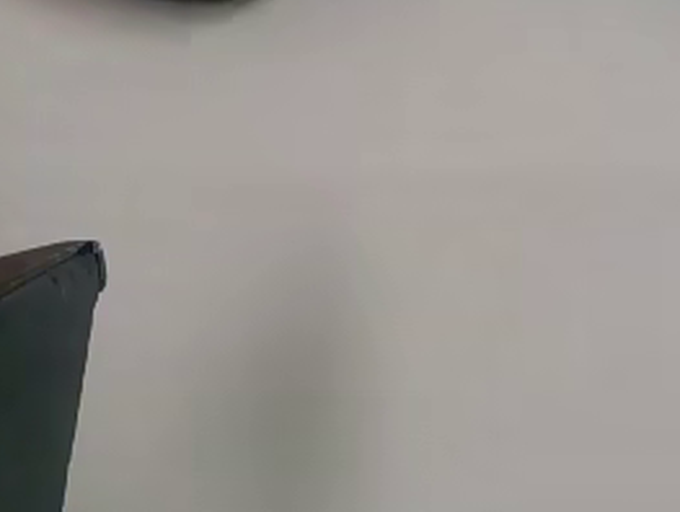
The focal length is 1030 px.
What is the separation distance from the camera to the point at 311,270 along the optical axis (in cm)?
19.7

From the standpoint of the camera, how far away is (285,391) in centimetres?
18.3

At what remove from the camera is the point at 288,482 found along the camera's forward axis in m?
0.174

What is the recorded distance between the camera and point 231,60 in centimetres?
21.9

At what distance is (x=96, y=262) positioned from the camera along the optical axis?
10.3cm

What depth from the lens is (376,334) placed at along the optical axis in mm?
192
